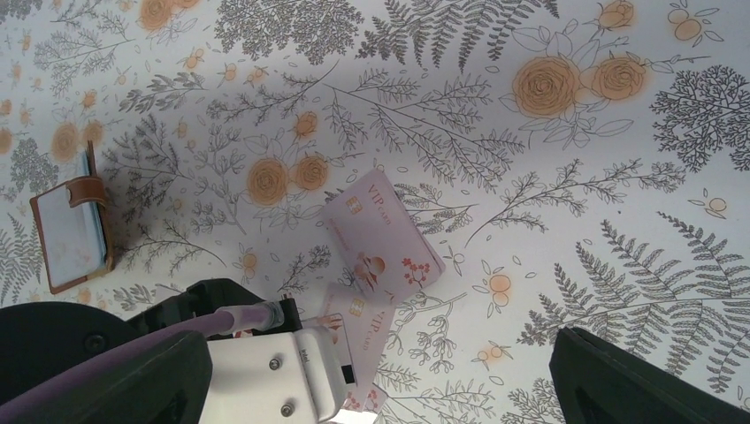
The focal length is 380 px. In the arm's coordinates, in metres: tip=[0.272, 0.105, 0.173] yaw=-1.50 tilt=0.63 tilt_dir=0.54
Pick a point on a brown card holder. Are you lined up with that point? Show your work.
Brown card holder: at (84, 187)
Where the gripper would land if lowered vertically: (466, 292)
Gap right in the picture: about -0.284 m
Gap up in the picture: about 0.079 m
Picture right, in the arm's axes = (cos(yaw), sin(yaw)) = (cos(-1.50), sin(-1.50)) = (0.071, -0.997)
Picture up, in the arm's axes = (-sin(yaw), cos(yaw)) = (0.997, 0.071)
Move = gap right * picture right + gap up * picture up = -0.284 * (0.071, -0.997) + 0.079 * (0.997, 0.071) = (0.059, 0.289) m
Target = tip + move = (0.272, 0.105) + (0.059, 0.289) = (0.331, 0.394) m
Distance to move = sqrt(0.059^2 + 0.289^2) = 0.295 m
Lined up (within 0.02 m)? 0.295 >= 0.02, so no
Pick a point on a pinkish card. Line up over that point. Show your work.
Pinkish card: at (397, 265)
Where the gripper would land if lowered vertically: (466, 292)
Gap right in the picture: about -0.047 m
Gap up in the picture: about 0.017 m
Picture right, in the arm's axes = (cos(yaw), sin(yaw)) = (cos(-1.50), sin(-1.50)) = (0.071, -0.997)
Picture up, in the arm's axes = (-sin(yaw), cos(yaw)) = (0.997, 0.071)
Move = gap right * picture right + gap up * picture up = -0.047 * (0.071, -0.997) + 0.017 * (0.997, 0.071) = (0.014, 0.048) m
Target = tip + move = (0.272, 0.105) + (0.014, 0.048) = (0.286, 0.153) m
Distance to move = sqrt(0.014^2 + 0.048^2) = 0.050 m
Lined up already (within 0.02 m)? 0.050 >= 0.02, so no
